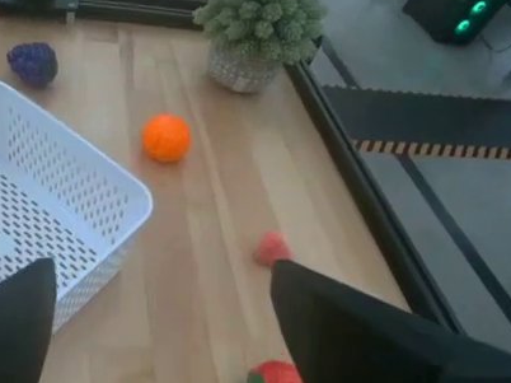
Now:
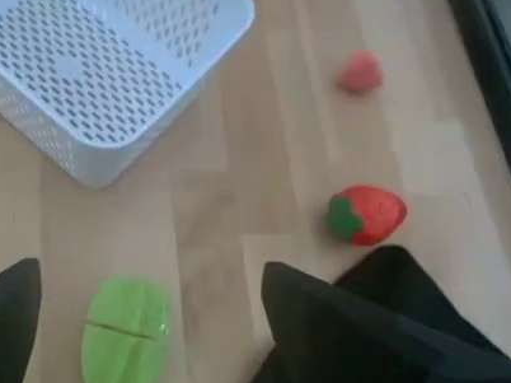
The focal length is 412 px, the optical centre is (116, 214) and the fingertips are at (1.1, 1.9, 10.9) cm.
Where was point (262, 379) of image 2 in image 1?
out of view
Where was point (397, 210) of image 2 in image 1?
out of view
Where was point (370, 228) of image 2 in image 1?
out of view
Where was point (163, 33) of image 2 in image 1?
[88, 215]
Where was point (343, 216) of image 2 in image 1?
out of view
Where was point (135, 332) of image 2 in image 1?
out of view
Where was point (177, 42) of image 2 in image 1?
[100, 223]
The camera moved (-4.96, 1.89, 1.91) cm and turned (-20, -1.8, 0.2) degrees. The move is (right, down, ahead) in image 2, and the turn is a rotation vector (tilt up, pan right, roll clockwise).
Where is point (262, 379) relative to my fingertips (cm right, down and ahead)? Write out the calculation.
Same point in image 1: out of view, so can't triangulate
Depth ≈ 25.8 cm
Right of the camera = (x - centre x) · depth / focal length = (262 - 116) · 25.8 / 412 = 9.1 cm
Down from the camera = (y - centre y) · depth / focal length = (379 - 214) · 25.8 / 412 = 10.3 cm
Offset = (right, down, depth) - fingertips = (9.1, 10.3, 25.8) - (1.1, 1.9, 10.9) = (8.0, 8.4, 14.9) cm
If I closed now, would that point be between the fingertips? no
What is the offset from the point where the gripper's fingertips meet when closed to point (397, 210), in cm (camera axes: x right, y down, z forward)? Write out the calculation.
Same point in image 1: out of view, so can't triangulate
Depth ≈ 26.8 cm
Right of the camera ≈ 18.5 cm
Down from the camera ≈ -0.3 cm
Offset = (right, down, depth) - fingertips = (18.5, -0.3, 26.8) - (1.1, 1.9, 10.9) = (17.4, -2.2, 15.9) cm
If I closed now, would that point be between the fingertips? no
